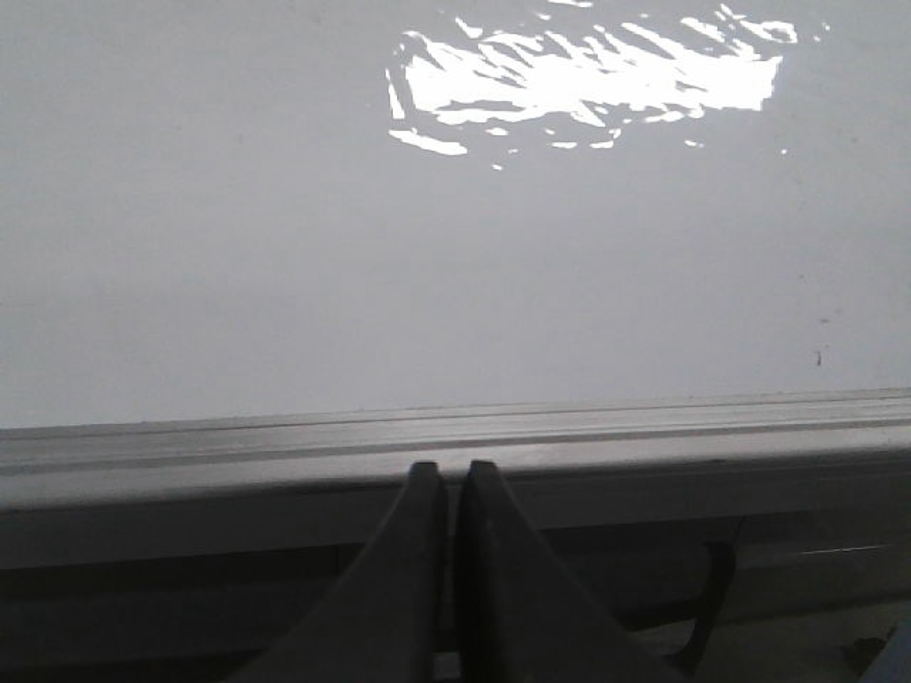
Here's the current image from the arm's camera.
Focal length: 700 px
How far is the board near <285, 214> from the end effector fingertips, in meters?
About 0.112 m
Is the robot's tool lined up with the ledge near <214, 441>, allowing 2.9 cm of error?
No
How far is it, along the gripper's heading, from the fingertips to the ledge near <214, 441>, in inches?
About 2.4 in
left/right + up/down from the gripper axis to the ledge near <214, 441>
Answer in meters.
Left by 0.060 m; down by 0.022 m
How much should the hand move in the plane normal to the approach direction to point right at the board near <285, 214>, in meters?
Left by 0.046 m; up by 0.029 m
